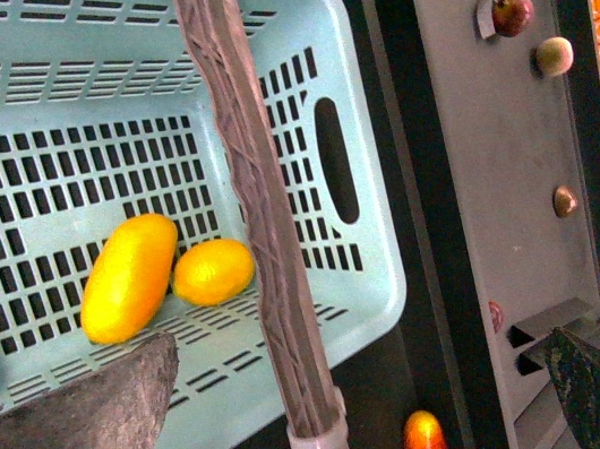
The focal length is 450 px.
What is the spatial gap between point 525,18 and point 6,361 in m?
0.99

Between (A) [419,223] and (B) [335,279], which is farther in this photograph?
(A) [419,223]

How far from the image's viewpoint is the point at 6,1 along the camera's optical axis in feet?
0.85

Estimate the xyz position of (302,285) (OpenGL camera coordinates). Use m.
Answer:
(0.001, -0.024, -0.175)

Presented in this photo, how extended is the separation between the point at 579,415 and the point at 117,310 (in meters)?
0.35

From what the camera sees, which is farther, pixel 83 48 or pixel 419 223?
pixel 419 223

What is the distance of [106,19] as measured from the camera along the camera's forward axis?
30.3 cm

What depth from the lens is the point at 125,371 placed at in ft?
0.28

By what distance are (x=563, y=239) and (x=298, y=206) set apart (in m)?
0.92

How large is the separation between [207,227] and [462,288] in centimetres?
42.9

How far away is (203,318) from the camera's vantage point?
41.8 centimetres

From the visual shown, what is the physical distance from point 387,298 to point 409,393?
36.4 cm

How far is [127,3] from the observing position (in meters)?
0.29

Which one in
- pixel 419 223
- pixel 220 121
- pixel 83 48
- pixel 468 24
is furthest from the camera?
pixel 468 24

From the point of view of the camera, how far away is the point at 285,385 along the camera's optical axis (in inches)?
6.76

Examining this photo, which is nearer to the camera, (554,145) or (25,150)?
(25,150)

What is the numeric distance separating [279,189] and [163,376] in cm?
8.6

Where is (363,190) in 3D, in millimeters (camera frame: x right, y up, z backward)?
(54, 28, -383)

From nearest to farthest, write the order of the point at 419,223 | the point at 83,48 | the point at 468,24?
the point at 83,48 < the point at 419,223 < the point at 468,24

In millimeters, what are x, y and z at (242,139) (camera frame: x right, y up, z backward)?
(-20, 30, -161)

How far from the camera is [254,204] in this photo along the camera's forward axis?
16.4 cm

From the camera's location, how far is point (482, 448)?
0.74 metres

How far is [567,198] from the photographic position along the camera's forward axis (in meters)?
1.06
